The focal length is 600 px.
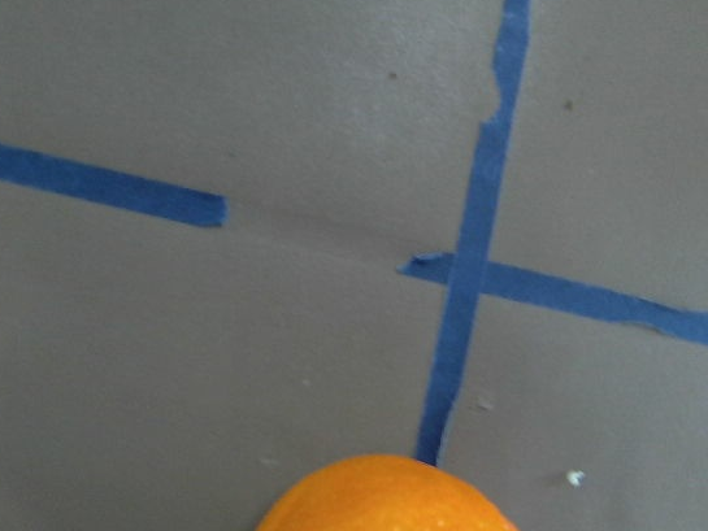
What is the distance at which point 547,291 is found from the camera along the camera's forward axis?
0.598 feet

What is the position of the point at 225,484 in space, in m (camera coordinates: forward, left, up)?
(0.164, 0.036, -0.061)

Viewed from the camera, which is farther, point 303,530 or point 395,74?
point 395,74

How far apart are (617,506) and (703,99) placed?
0.130 meters

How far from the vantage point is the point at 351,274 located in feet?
0.570

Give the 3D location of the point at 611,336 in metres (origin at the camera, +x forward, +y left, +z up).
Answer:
(0.184, -0.078, -0.022)

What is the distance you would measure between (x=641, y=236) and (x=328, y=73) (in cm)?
10.8

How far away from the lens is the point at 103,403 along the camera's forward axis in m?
0.161

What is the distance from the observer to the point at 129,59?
169 mm

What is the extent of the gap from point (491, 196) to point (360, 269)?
4.6cm

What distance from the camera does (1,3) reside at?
16.5cm

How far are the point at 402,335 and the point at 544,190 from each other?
0.062m

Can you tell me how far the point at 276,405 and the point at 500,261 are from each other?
78 millimetres

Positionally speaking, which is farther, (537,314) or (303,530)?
(537,314)

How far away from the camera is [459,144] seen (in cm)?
18.2

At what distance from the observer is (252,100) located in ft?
0.568

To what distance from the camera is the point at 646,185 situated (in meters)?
0.190

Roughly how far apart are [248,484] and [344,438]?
3.0 cm

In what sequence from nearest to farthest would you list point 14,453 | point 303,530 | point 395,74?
1. point 303,530
2. point 14,453
3. point 395,74

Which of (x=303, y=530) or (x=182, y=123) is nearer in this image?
(x=303, y=530)

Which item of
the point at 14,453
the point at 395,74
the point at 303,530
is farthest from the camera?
the point at 395,74

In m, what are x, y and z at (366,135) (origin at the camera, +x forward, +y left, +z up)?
(0.178, -0.004, 0.038)

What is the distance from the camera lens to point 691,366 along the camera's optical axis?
18.8 centimetres
